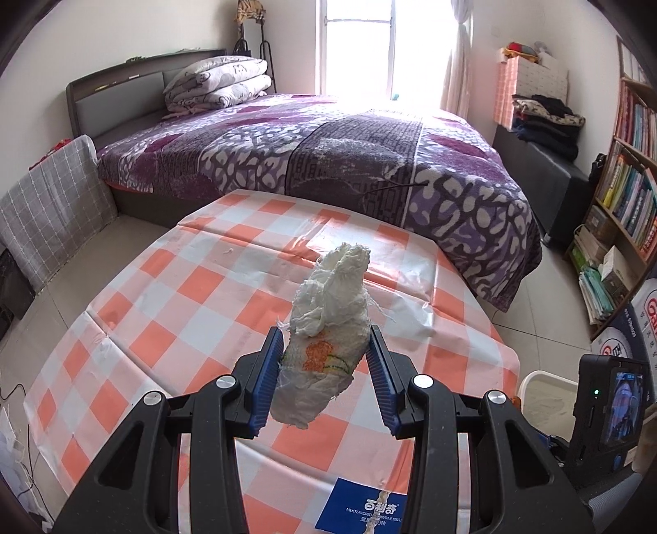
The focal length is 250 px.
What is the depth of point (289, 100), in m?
1.304
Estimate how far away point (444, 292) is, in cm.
33.9
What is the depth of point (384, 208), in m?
0.472
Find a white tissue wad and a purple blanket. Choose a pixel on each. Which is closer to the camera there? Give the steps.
White tissue wad: at (329, 319), depth ≈ 10.2 cm
Purple blanket: at (425, 175), depth ≈ 43.4 cm
Compare the depths: 10.2 < 43.4
Closer: white tissue wad
